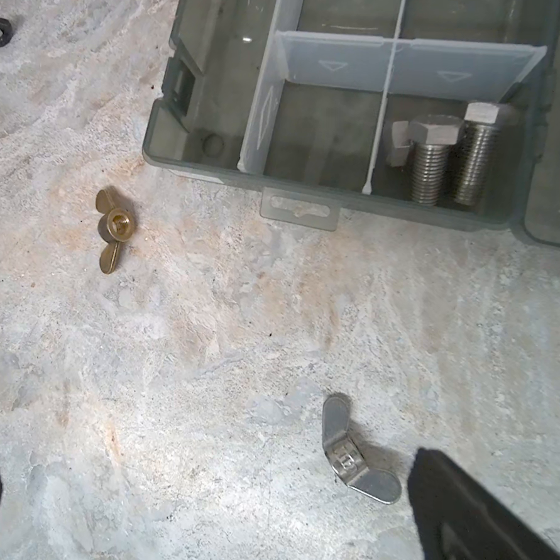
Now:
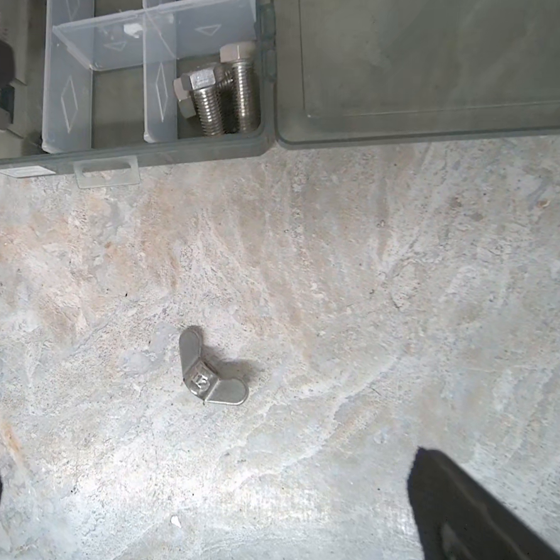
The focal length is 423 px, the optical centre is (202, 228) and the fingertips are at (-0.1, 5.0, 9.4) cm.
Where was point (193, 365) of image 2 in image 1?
[339, 439]
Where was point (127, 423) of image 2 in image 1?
[243, 470]
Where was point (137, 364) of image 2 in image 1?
[268, 412]
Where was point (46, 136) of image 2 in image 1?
[244, 152]
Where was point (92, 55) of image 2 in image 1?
[296, 67]
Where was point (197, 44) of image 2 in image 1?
[426, 86]
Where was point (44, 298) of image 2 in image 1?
[177, 309]
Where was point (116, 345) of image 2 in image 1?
[248, 384]
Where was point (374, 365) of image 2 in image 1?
[556, 511]
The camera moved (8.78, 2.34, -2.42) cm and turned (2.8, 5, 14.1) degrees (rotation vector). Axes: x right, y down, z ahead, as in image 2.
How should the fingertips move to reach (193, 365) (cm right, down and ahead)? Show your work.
In image 1: (339, 439)
Lens distortion: small
Corrected for the turn = (339, 439) rotated by (-2.8, -5, -14.1) degrees = (351, 423)
Parallax in x = 351 - 193 = 158 px
Pixels from centre = 351 - 202 = 149 px
Depth = (focal length * move right - pixels from centre * move ahead) / parallax = (423 * 8.78 - 149 * (-2.42)) / 158 = (3713.94 - (-360.58)) / 158 = 4074.52 / 158 = 25.8 cm
Right of the camera ≈ -0.5 cm
Down from the camera ≈ 7.8 cm
Offset = (right, down, depth) - fingertips = (-0.5, 7.8, 25.8) - (-0.1, 5.0, 9.4) = (-0.4, 2.8, 16.4) cm
Between the fingers? no
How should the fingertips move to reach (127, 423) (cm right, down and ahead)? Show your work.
In image 1: (243, 470)
Lens distortion: small
Corrected for the turn = (243, 470) rotated by (-2.8, -5, -14.1) degrees = (268, 482)
Parallax in x = 268 - 127 = 141 px
Pixels from centre = 268 - 202 = 66 px
Depth = (focal length * move right - pixels from centre * move ahead) / parallax = (423 * 8.78 - 66 * (-2.42)) / 141 = (3713.94 - (-159.72)) / 141 = 3873.66 / 141 = 27.5 cm
Right of the camera ≈ -4.8 cm
Down from the camera ≈ 11.7 cm
Offset = (right, down, depth) - fingertips = (-4.8, 11.7, 27.5) - (-0.1, 5.0, 9.4) = (-4.7, 6.7, 18.1) cm
Between the fingers? no
